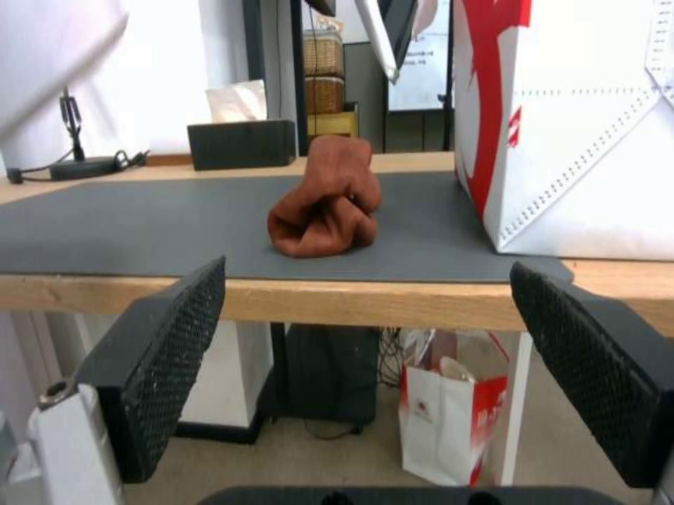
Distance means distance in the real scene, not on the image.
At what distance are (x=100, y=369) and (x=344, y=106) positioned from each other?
277.6 centimetres

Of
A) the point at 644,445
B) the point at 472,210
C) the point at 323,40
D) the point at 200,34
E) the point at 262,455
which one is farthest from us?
the point at 323,40

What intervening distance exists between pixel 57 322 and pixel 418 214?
128.7cm

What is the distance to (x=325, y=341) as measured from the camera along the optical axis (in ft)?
4.900

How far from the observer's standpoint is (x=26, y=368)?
40.38 inches

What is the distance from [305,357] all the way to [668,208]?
127.9cm

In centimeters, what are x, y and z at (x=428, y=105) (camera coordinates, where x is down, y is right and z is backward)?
(-76.3, 63.0, -232.9)

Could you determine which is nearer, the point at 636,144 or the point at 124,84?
the point at 636,144

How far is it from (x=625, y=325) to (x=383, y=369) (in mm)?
1360

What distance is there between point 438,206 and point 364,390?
0.922 meters

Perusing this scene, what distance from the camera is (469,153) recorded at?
36.0 centimetres

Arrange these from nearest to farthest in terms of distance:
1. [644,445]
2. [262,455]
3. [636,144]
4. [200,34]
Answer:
[644,445] < [636,144] < [200,34] < [262,455]

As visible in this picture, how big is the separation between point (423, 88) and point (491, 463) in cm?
183.9

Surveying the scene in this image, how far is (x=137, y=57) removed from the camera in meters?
0.906

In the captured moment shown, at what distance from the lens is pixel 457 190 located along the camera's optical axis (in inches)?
19.32

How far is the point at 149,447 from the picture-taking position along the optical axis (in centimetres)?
7.6

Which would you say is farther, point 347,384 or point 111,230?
point 347,384

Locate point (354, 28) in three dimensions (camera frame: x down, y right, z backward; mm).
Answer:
(-1289, 133, -2586)

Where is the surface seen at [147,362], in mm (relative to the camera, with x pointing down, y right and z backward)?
(18, -42, -75)

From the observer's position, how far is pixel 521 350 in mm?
870

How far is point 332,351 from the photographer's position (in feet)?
4.690

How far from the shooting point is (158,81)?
0.913 meters
